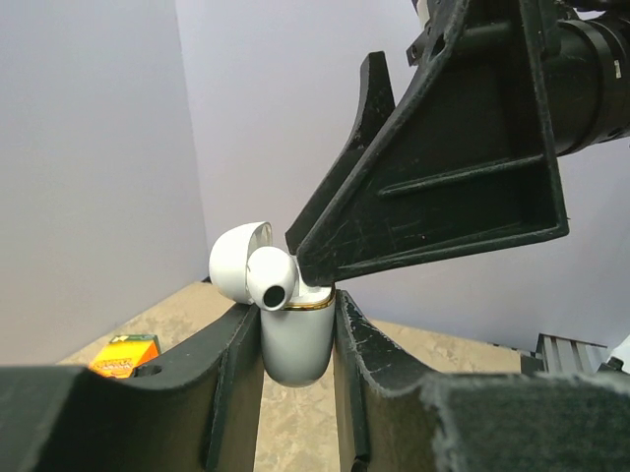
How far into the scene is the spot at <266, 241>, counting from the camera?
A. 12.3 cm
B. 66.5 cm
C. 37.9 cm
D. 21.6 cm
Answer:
A. 12.3 cm
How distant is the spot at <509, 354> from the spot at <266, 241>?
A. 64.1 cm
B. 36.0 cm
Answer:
A. 64.1 cm
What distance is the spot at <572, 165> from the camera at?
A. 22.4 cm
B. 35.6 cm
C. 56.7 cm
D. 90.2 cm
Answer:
C. 56.7 cm
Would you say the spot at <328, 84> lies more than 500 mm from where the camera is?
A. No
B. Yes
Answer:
B. Yes
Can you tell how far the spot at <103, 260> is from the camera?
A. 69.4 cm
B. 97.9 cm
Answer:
A. 69.4 cm
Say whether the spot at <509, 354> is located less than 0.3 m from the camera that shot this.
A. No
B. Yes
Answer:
A. No
